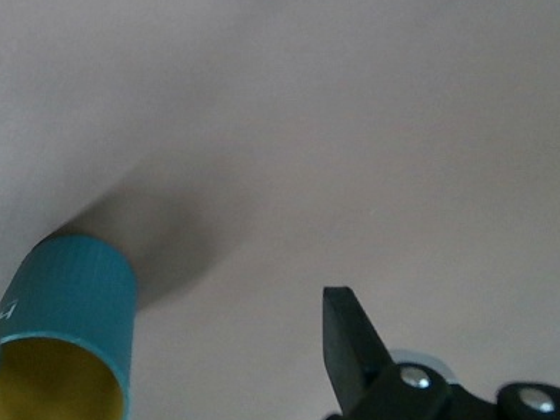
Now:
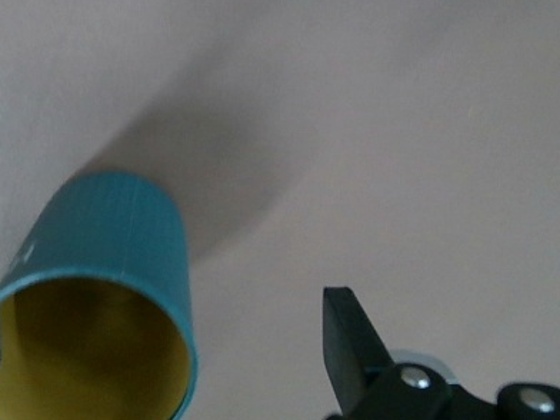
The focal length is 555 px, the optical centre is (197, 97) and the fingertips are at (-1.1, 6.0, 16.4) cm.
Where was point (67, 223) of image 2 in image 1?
[42, 287]
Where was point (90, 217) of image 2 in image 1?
[60, 284]
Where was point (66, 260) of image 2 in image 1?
[39, 325]
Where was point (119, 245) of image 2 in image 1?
[79, 312]
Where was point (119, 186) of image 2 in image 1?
[85, 251]
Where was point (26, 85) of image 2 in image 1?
[18, 161]
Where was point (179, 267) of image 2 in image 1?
[124, 328]
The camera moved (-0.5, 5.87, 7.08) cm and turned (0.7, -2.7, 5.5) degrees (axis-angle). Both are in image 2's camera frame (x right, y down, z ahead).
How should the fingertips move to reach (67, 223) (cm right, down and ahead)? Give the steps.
Same point in image 1: (42, 287)
Lens distortion: small
Without the rotation = (42, 287) rotated by (-0.7, 2.7, -5.5) degrees = (88, 305)
Parallax in y = 305 − 223 = 82 px
Pixels from centre = 305 − 97 = 208 px
Depth = (focal length × move down − pixels from centre × move ahead) ÷ parallax = (555 × 5.87 − 208 × 7.08) ÷ 82 = (3257.85 − 1472.64) ÷ 82 = 1785.21 ÷ 82 = 21.8 cm
Right of the camera = (x − centre x) × depth ÷ focal length = (67 − 197) × 21.8 ÷ 555 = -5.1 cm
Down from the camera = (y − centre y) × depth ÷ focal length = (223 − 97) × 21.8 ÷ 555 = 4.9 cm
Offset = (right, down, depth) − fingertips = (-5.1, 4.9, 21.8) − (-1.1, 6.0, 16.4) = (-4.0, -1.1, 5.4) cm
Between the fingers? no
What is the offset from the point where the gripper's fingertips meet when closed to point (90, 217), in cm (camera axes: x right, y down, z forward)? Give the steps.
Same point in image 1: (60, 284)
Lens distortion: small
Without the rotation = (60, 284) rotated by (-0.7, 2.7, -5.5) degrees = (106, 301)
Parallax in y = 301 − 217 = 84 px
Pixels from centre = 301 − 97 = 204 px
Depth = (focal length × move down − pixels from centre × move ahead) ÷ parallax = (555 × 5.87 − 204 × 7.08) ÷ 84 = (3257.85 − 1444.32) ÷ 84 = 1813.53 ÷ 84 = 21.6 cm
Right of the camera = (x − centre x) × depth ÷ focal length = (90 − 197) × 21.6 ÷ 555 = -4.2 cm
Down from the camera = (y − centre y) × depth ÷ focal length = (217 − 97) × 21.6 ÷ 555 = 4.7 cm
Offset = (right, down, depth) − fingertips = (-4.2, 4.7, 21.6) − (-1.1, 6.0, 16.4) = (-3.1, -1.3, 5.2) cm
Between the fingers? no
